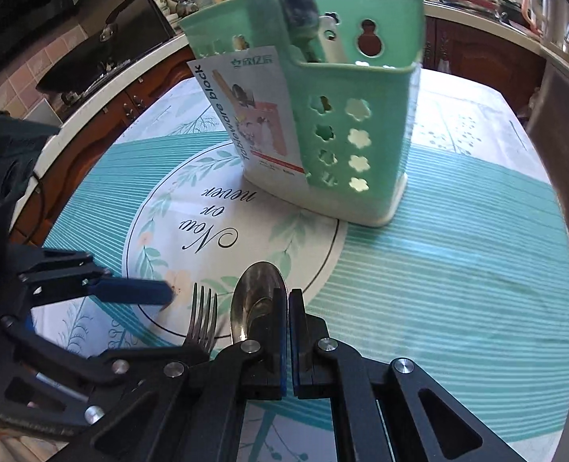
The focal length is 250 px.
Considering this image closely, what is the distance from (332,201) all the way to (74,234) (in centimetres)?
34.6

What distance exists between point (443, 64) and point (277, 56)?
75.9cm

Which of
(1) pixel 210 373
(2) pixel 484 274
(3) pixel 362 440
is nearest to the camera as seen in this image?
(3) pixel 362 440

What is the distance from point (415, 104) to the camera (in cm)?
11.0

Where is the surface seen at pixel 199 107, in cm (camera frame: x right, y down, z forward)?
(-13.9, -20.5, 35.1)

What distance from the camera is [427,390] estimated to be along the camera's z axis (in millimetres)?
52

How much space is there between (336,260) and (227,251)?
79mm

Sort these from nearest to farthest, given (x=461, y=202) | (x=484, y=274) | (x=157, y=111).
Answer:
(x=484, y=274) → (x=461, y=202) → (x=157, y=111)

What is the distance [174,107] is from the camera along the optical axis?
0.389m

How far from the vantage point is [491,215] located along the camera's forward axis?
0.479ft

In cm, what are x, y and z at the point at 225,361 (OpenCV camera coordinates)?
(-1.9, 4.1, 6.8)

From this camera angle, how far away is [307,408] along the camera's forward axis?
0.110 metres

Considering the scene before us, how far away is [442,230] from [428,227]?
0.46 inches

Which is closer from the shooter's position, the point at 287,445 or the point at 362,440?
the point at 362,440

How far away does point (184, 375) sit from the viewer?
0.062m

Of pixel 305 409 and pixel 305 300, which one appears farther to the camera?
pixel 305 300

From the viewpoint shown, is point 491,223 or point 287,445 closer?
point 287,445

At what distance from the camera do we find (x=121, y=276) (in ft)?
0.627

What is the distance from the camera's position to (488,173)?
0.548 ft

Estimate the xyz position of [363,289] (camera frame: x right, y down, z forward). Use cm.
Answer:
(4.8, 3.6, 14.2)

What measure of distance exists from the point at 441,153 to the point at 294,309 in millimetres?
203

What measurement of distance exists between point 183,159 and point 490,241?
0.317 meters

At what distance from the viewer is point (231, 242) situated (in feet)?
0.600
